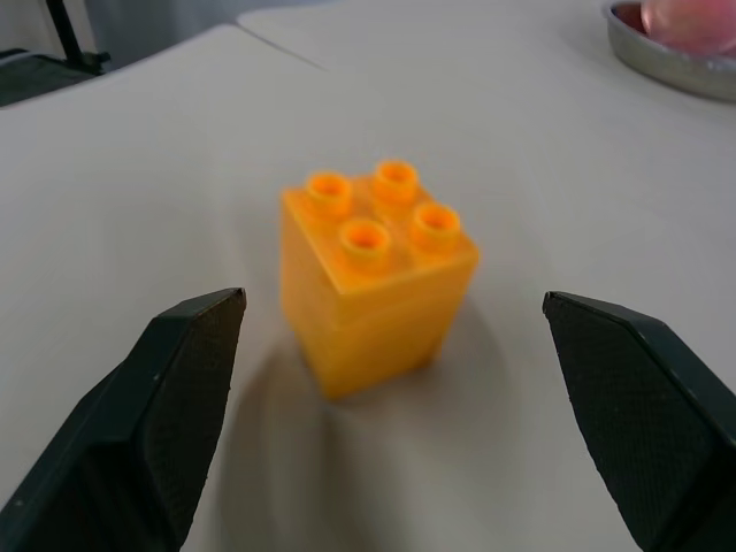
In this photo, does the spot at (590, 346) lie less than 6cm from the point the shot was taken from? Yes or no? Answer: no
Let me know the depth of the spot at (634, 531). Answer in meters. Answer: approximately 0.069m
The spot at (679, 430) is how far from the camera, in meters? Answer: approximately 0.062m
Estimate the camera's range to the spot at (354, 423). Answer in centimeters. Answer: approximately 10.9cm
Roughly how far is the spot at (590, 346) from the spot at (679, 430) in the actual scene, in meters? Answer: approximately 0.023m
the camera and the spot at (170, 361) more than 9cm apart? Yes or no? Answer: no
